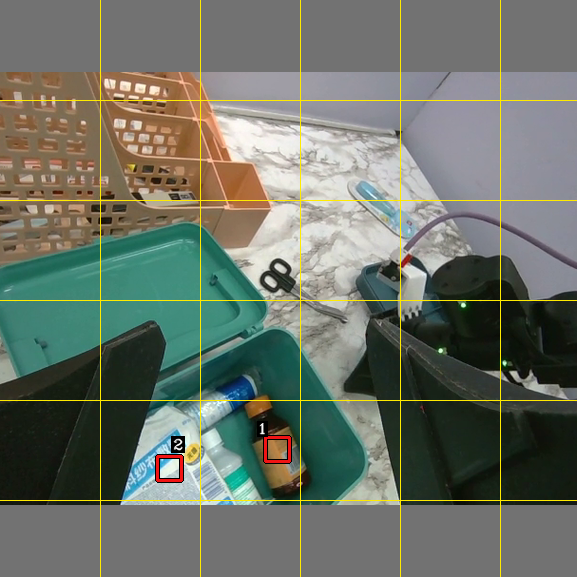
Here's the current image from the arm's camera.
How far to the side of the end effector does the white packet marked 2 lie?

left by 8.6 cm

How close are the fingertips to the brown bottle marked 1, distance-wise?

27.8 cm

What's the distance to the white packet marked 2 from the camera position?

30.7 cm

